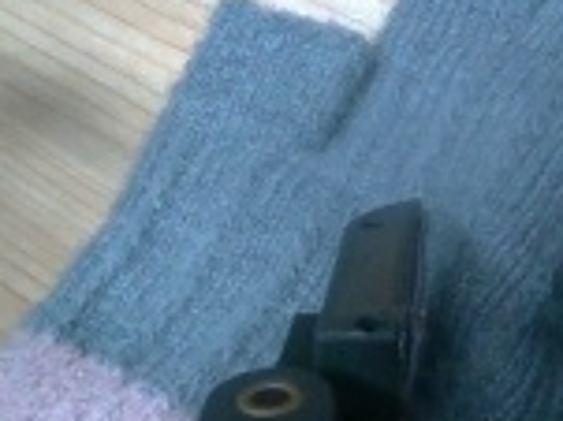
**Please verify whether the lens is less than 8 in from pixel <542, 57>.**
Yes.

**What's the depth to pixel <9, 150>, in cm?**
17.8 cm.

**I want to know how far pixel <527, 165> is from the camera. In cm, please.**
9.9 cm.

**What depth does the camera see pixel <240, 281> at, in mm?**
108 mm.

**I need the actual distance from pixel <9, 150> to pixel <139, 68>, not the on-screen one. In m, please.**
0.031 m.

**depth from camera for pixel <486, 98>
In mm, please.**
106 mm.

